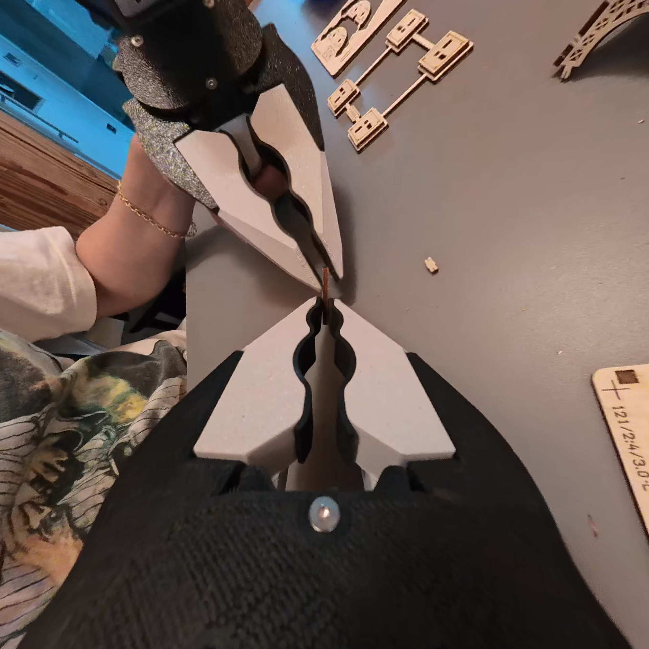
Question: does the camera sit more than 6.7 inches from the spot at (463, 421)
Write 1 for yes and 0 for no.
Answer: 0

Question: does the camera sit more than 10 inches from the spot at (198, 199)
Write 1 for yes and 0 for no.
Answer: 0

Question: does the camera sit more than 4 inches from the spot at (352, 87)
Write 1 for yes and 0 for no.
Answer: 1

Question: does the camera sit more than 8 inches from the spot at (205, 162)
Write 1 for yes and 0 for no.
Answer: 0

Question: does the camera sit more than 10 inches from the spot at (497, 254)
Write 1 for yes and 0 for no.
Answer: 0

